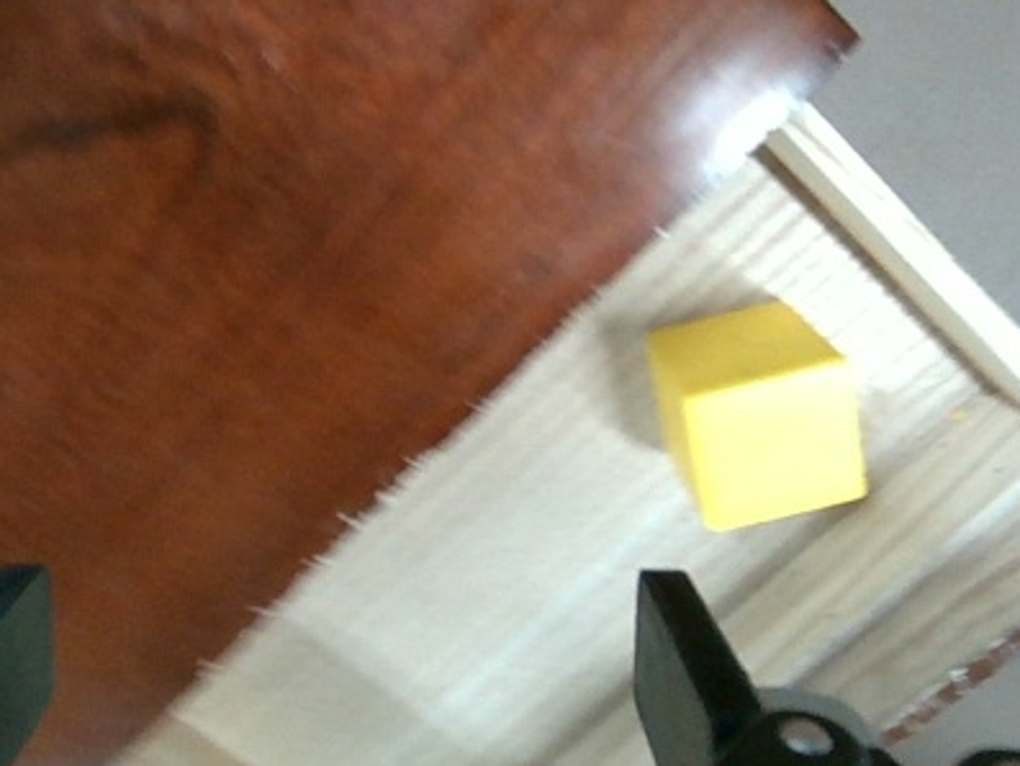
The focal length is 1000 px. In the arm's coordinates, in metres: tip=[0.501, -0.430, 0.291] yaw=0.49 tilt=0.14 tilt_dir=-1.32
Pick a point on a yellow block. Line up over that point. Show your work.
Yellow block: pixel (761, 399)
Where the gripper would land: (376, 415)
Gap right in the picture ≈ 0.111 m
Gap up in the picture ≈ -0.014 m
Picture right, in the arm's axes = (cos(yaw), sin(yaw)) = (cos(0.49), sin(0.49)) = (0.882, 0.471)
Picture up, in the arm's axes = (-sin(yaw), cos(yaw)) = (-0.471, 0.882)
Move = gap right * picture right + gap up * picture up = 0.111 * (0.882, 0.471) + (-0.014) * (-0.471, 0.882) = (0.104, 0.040) m
Target = tip + move = (0.501, -0.430) + (0.104, 0.040) = (0.605, -0.390) m
Distance to move = sqrt(0.104^2 + 0.040^2) = 0.111 m
Lined up to begin with (within 0.02 m)? 0.111 >= 0.02, so no
